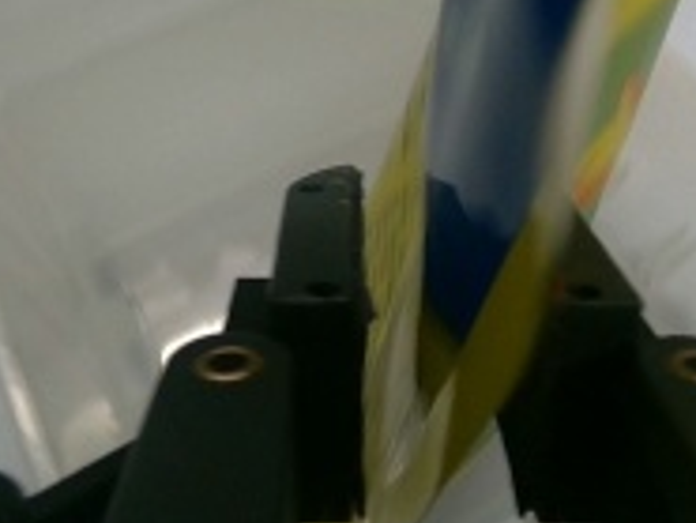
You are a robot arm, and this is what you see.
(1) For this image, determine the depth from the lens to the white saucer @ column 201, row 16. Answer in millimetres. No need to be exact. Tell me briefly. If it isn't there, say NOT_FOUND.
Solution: NOT_FOUND
